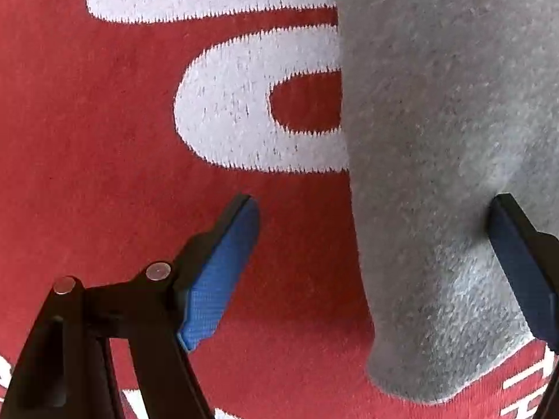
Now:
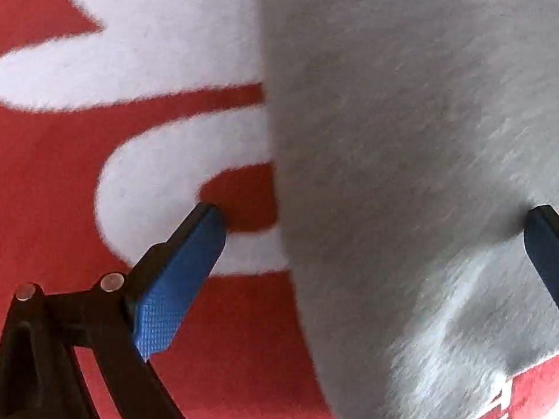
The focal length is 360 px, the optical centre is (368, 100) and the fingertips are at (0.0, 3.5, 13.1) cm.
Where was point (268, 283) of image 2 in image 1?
[329, 183]
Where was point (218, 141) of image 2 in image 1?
[294, 51]
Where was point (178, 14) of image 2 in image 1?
out of view
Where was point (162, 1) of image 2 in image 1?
out of view
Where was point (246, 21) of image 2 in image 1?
out of view
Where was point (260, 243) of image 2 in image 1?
[324, 143]
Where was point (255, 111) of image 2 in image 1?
[328, 29]
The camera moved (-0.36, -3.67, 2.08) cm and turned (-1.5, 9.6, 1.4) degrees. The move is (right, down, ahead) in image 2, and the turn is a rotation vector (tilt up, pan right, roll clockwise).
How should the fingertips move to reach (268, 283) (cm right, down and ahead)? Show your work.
Match in image 1: (329, 183)
Lens distortion: too large to triangulate
Depth by eye ≈ 11.5 cm
Right of the camera ≈ -3.7 cm
Down from the camera ≈ 6.7 cm
From the fingertips = (right, down, depth) - fingertips = (-3.7, 6.7, 11.5) - (0.0, 3.5, 13.1) = (-3.7, 3.2, -1.6) cm
Would closing now pinch that exact spot? no
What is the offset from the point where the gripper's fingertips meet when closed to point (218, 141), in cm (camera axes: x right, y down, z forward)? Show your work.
Match in image 1: (294, 51)
Lens distortion: small
Without the rotation = (294, 51) rotated by (1.5, -9.6, -1.4) degrees = (226, 41)
Parallax in y = 41 - 141 = -100 px
Pixels from centre = 41 - 100 = -59 px
Depth = (focal length * move down - pixels from centre * move ahead) / parallax = (360 * (-3.67) - (-59) * 2.08) / (-100) = (-1321.2 - (-122.72)) / (-100) = -1198.48 / (-100) = 12.0 cm
Right of the camera ≈ -5.4 cm
Down from the camera ≈ 1.5 cm
From the fingertips = (right, down, depth) - fingertips = (-5.4, 1.5, 12.0) - (0.0, 3.5, 13.1) = (-5.4, -2.0, -1.1) cm
Would closing now pinch that exact spot? no
